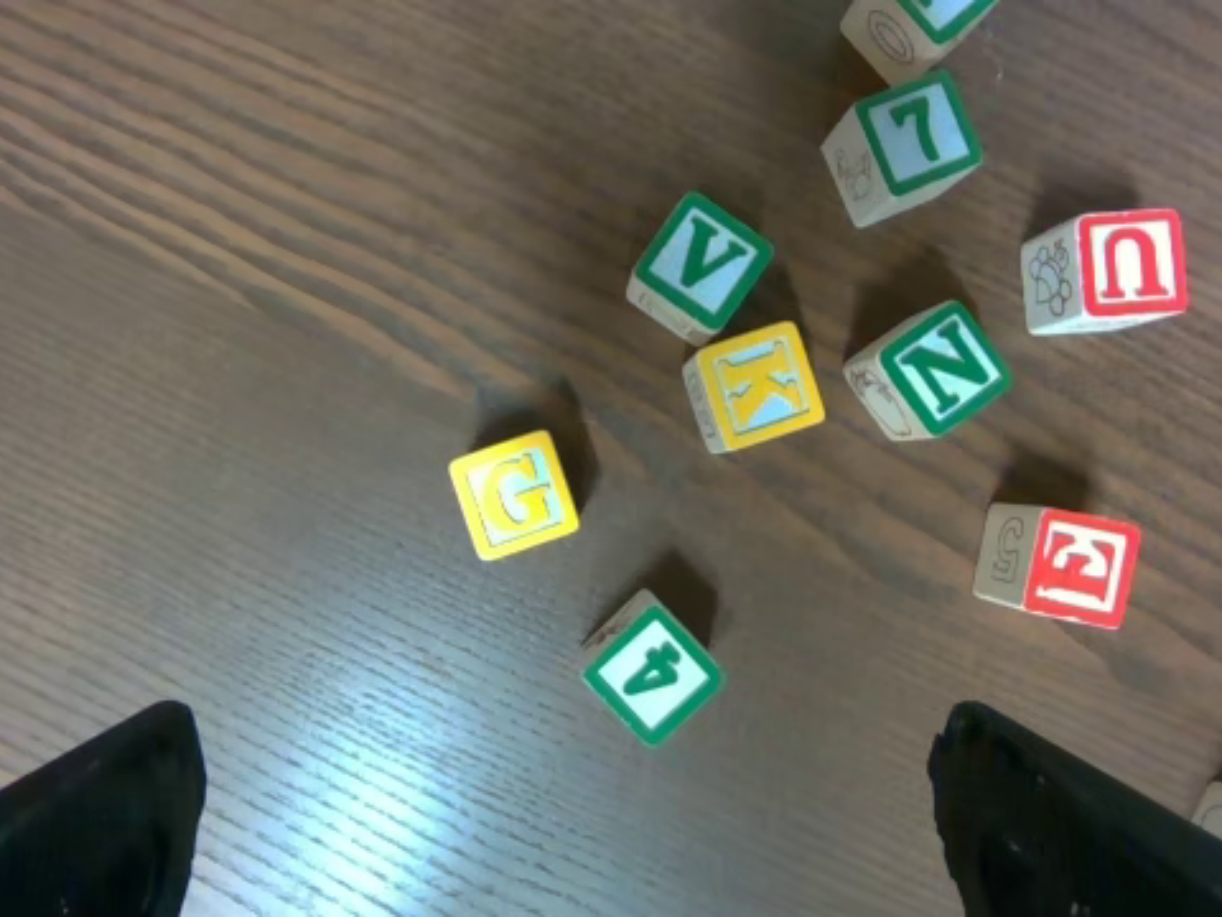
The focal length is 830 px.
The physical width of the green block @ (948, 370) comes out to 28 millimeters.
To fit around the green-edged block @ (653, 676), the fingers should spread 30 millimeters.
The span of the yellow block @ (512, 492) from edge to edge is 30 millimeters.
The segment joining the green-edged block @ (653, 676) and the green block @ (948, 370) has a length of 120 millimeters.
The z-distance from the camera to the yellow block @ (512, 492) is 233 millimeters.
